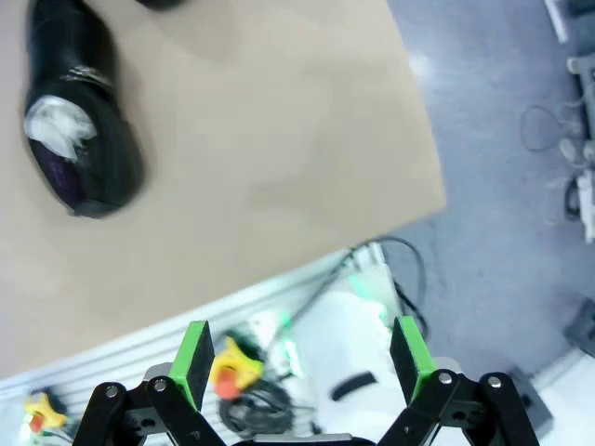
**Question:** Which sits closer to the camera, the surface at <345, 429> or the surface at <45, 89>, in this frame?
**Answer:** the surface at <45, 89>

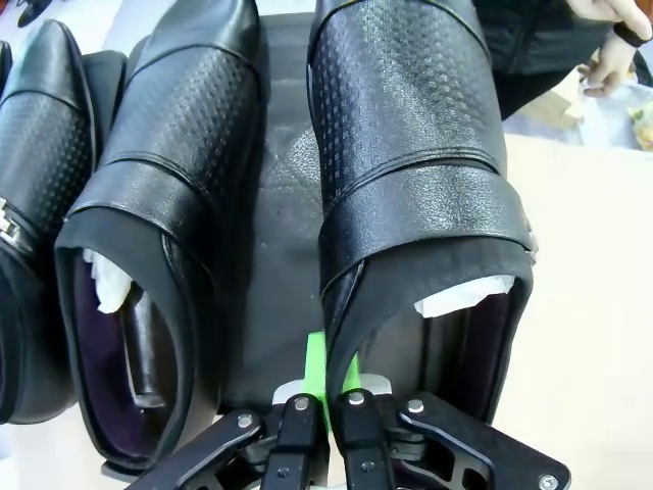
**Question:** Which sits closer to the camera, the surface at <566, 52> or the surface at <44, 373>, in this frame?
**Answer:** the surface at <44, 373>

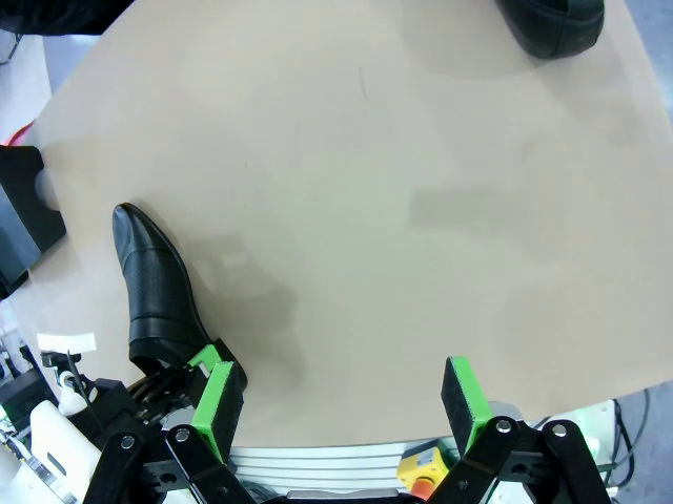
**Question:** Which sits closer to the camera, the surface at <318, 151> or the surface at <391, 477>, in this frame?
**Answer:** the surface at <318, 151>

